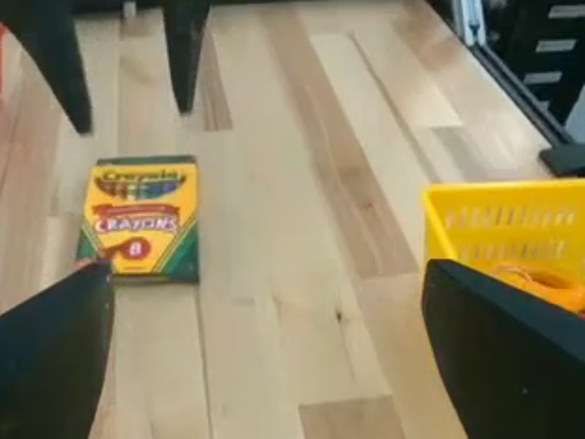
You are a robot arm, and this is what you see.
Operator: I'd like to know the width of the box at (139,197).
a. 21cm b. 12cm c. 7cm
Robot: c. 7cm
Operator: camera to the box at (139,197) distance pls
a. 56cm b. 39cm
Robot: b. 39cm
